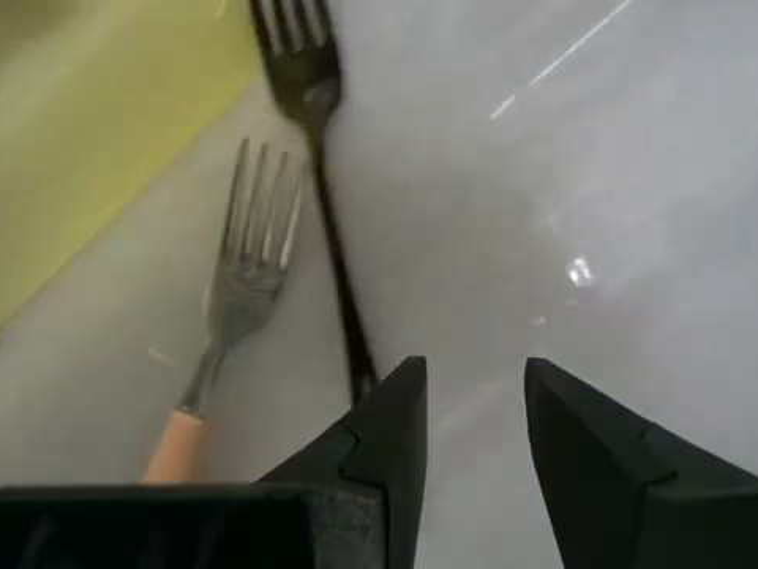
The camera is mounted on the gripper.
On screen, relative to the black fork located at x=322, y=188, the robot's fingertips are lower.
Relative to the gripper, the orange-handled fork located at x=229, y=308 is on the left.
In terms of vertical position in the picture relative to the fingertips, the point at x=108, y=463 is further down.
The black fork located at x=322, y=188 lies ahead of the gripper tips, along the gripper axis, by 0.079 meters.
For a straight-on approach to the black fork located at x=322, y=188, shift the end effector 0.047 meters to the left and 0.028 meters up.
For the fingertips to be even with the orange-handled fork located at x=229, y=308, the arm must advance 0.068 meters.
